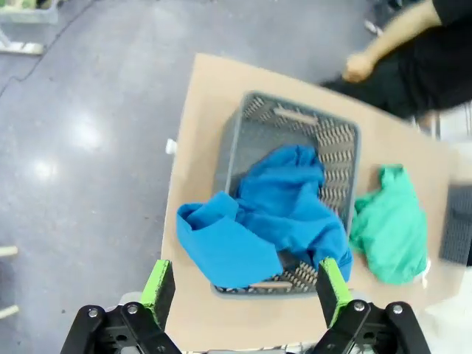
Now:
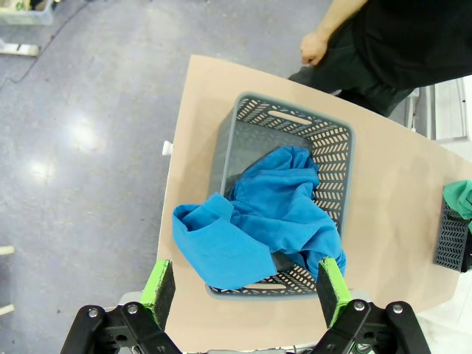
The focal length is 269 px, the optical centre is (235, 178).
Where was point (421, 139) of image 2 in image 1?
[426, 139]
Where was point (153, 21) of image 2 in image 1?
[157, 19]
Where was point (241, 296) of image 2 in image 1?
[246, 294]
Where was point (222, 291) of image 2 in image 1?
[227, 290]
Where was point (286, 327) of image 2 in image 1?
[291, 327]
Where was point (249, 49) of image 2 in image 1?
[254, 48]
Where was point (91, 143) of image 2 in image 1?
[95, 142]
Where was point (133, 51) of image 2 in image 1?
[137, 50]
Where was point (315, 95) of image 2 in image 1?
[320, 93]
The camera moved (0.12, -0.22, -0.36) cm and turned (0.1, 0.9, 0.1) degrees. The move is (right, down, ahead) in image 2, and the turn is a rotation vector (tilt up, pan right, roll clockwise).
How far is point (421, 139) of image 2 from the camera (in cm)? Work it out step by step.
In image 1: (426, 139)
Lens distortion: too large to triangulate
Depth by eye: about 67.9 cm
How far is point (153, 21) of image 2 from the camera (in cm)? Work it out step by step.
In image 1: (157, 19)
Lens distortion: too large to triangulate
Depth by eye: about 127.7 cm
